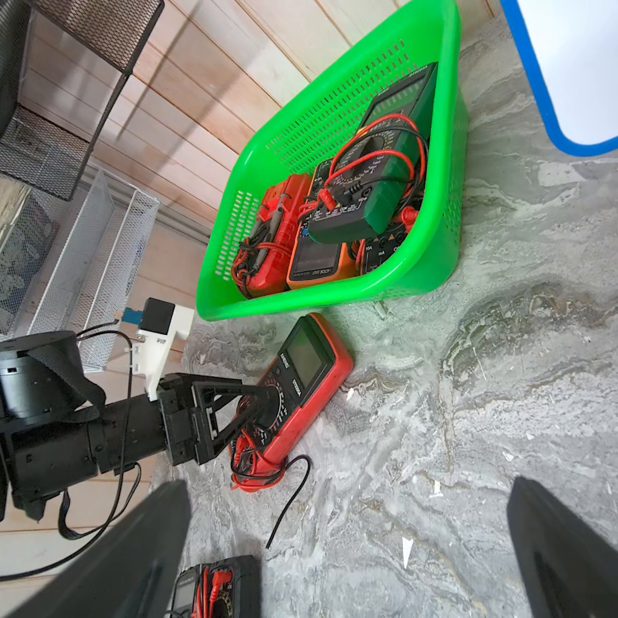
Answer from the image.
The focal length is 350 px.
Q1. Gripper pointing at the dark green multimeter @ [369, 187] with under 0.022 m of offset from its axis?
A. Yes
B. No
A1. B

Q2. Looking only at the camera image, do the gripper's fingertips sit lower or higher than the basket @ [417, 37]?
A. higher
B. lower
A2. B

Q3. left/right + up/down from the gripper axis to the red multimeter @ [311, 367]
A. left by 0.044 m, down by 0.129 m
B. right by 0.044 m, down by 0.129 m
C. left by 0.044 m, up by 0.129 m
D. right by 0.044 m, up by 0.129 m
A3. A

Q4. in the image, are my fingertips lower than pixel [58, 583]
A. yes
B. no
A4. B

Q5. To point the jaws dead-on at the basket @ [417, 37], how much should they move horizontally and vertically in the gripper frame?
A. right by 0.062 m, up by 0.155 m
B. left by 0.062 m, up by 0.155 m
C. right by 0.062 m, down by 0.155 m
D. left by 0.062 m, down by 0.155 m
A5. A

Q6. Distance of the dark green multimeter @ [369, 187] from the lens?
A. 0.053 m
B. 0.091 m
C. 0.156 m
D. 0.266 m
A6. D

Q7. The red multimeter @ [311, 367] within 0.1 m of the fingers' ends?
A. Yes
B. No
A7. B

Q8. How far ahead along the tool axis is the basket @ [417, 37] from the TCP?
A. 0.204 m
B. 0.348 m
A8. B

